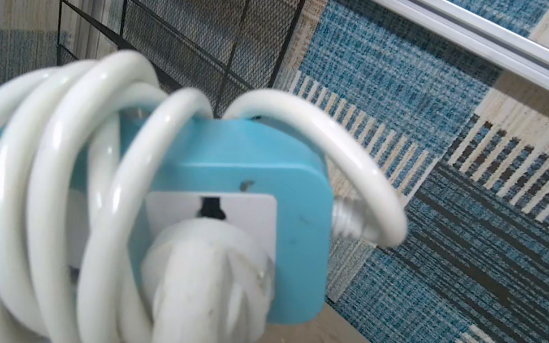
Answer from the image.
[INFO] point (432,56) depth value: 18.2 in
[INFO] point (235,11) vs point (170,209) farther: point (235,11)
[INFO] z offset point (445,125) from point (22,293): 15.5 in
[INFO] point (288,122) depth from viewpoint: 4.2 in
